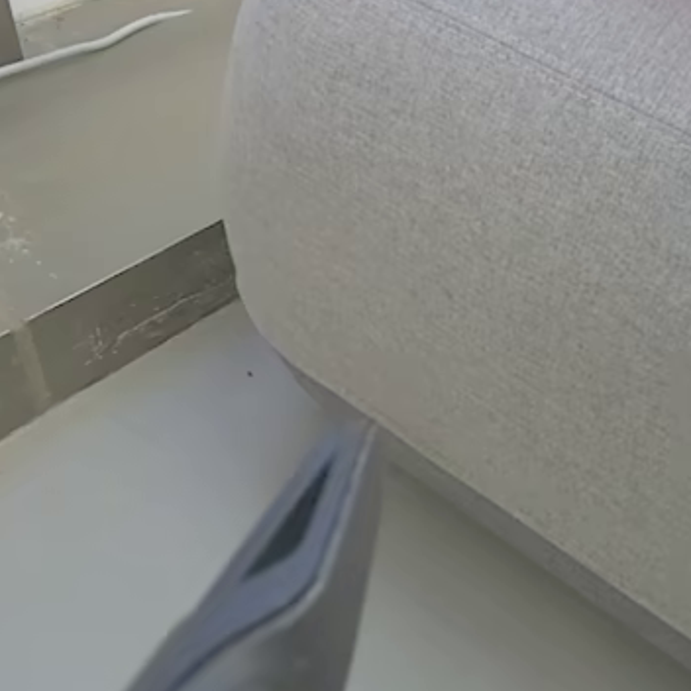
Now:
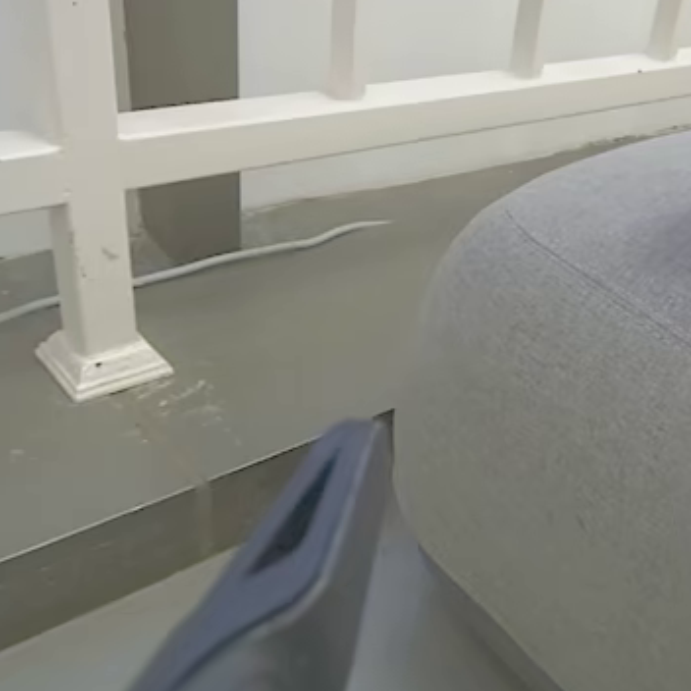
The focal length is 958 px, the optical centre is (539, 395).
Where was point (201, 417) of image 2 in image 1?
[4, 253]
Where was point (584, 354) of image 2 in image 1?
[421, 93]
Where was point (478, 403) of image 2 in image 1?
[310, 176]
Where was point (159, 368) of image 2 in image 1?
out of view
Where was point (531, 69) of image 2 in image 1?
out of view
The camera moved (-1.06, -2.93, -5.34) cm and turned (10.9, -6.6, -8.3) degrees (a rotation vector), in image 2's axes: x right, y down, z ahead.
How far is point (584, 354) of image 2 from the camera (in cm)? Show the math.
Same point in image 1: (421, 93)
Lens distortion: small
Corrected for the turn = (421, 93) rotated by (-10.9, 6.6, 8.3) degrees = (564, 280)
Shift in y = 280 - 354 = -74 px
Pixels from centre = 280 - 395 = -115 px
Depth = (focal length * move down - pixels from centre * move ahead) / shift = (958 * (-2.93) - (-115) * (-5.34)) / (-74) = (-2806.94 - 614.1) / (-74) = -3421.04 / (-74) = 46.2 cm
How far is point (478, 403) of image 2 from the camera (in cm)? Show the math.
Same point in image 1: (310, 176)
Lens distortion: small
Corrected for the turn = (310, 176) rotated by (-10.9, 6.6, 8.3) degrees = (448, 342)
Shift in y = 342 - 403 = -61 px
Pixels from centre = 342 - 395 = -53 px
Depth = (focal length * move down - pixels from centre * move ahead) / shift = (958 * (-2.93) - (-53) * (-5.34)) / (-61) = (-2806.94 - 283.02) / (-61) = -3089.96 / (-61) = 50.7 cm
